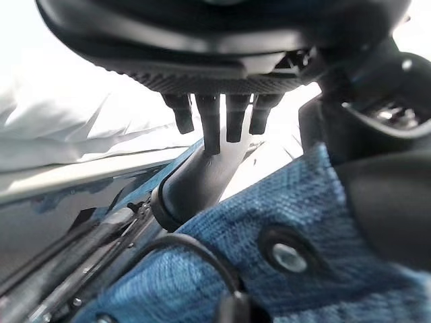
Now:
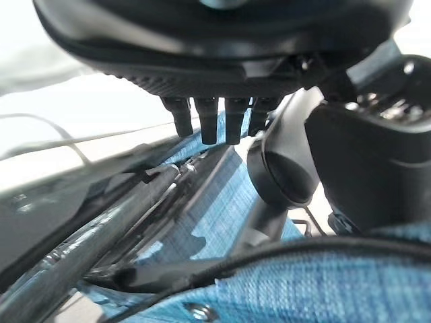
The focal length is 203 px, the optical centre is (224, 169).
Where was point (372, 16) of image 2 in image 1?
on the gripper
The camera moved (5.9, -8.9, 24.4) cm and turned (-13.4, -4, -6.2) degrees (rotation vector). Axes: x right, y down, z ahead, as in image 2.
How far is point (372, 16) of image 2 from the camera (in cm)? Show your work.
Match in image 1: it moves with the camera, so can't triangulate
Depth by eye: about 4.4 cm
